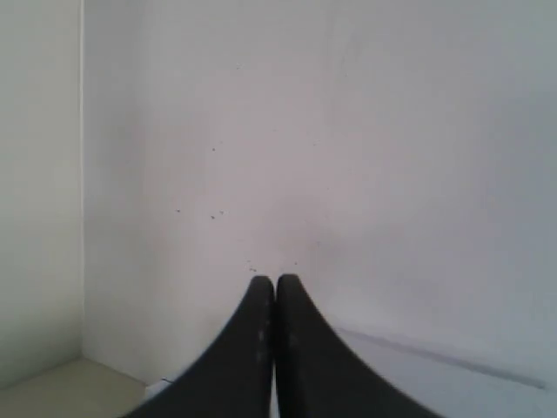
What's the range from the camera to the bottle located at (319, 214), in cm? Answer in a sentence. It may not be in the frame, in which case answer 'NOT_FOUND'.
NOT_FOUND
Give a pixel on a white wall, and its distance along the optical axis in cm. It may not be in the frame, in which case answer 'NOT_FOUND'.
(348, 130), 72.1 centimetres
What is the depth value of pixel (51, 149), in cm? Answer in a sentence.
The camera is separated from pixel (51, 149) by 102.7 centimetres.
